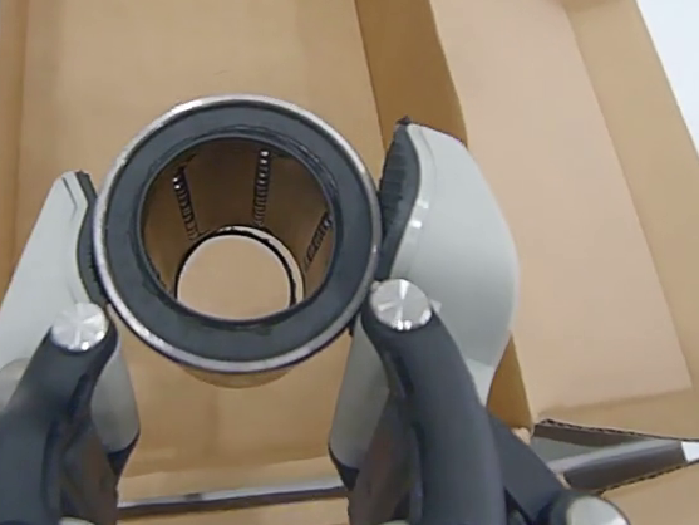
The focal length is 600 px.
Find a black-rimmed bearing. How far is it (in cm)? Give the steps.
Location: (239, 339)
Edges: (161, 356), (314, 115)
Size in pixels = sqrt((314 - 161)**2 + (356 - 115)**2) = 285 px
Physical size ~ 5.1 cm
Distance = focal length * physical size / size in pixels = 600 * 5.1 / 285 = 10.7 cm
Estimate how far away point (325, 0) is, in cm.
38.8
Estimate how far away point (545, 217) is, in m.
0.307
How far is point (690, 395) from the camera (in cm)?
33.5
